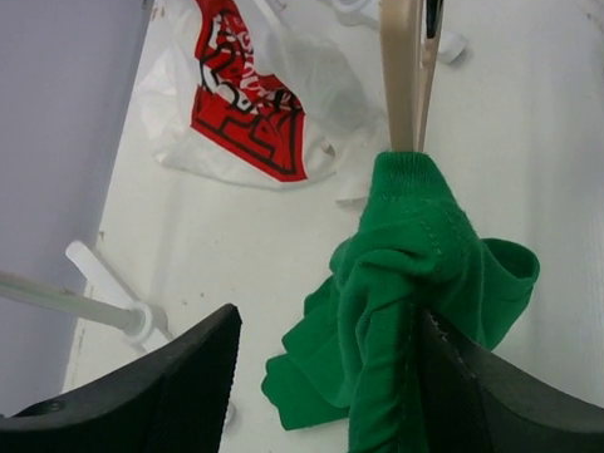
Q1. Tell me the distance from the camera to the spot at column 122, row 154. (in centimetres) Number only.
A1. 79.7

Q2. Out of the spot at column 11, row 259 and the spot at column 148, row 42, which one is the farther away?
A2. spot at column 148, row 42

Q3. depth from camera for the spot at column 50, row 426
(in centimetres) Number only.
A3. 6.2

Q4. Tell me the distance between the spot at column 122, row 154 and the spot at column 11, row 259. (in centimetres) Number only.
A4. 21.9

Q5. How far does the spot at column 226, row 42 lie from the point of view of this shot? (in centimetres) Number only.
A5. 68.3

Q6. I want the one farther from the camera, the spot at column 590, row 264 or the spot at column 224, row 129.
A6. spot at column 224, row 129

